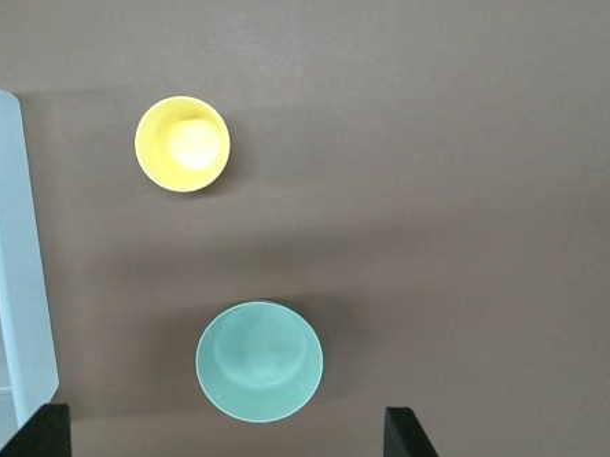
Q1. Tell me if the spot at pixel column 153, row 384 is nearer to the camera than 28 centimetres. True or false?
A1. false

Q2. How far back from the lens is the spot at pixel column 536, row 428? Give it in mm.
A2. 587 millimetres

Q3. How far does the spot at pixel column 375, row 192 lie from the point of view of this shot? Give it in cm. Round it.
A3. 52 centimetres

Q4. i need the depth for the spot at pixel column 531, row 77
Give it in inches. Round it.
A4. 20 inches

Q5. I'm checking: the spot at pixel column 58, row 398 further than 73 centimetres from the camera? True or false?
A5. false

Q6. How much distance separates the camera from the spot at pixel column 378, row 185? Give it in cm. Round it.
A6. 52 centimetres

